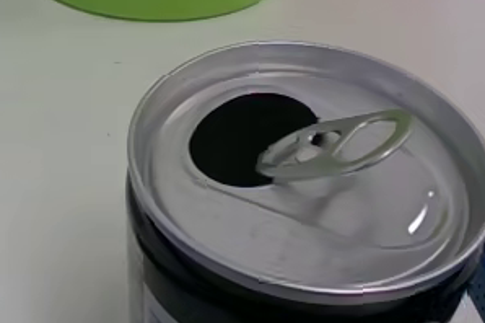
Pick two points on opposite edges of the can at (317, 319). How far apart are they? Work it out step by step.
Physical span ≈ 4.7 cm
Edges: (132, 319), (450, 319)
Span in the image = 450 - 132 = 318 px
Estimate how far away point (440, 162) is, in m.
0.095
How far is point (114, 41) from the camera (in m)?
0.301
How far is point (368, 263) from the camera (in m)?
0.079
